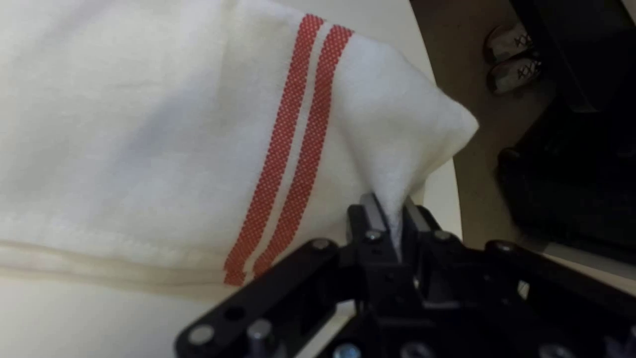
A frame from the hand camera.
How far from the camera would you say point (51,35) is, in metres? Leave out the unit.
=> 0.147
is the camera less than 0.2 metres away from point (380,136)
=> yes
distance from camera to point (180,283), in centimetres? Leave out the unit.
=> 18.0
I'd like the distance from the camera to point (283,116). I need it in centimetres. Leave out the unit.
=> 17.1
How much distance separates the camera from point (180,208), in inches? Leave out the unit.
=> 6.5
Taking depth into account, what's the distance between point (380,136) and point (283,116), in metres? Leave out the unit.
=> 0.046
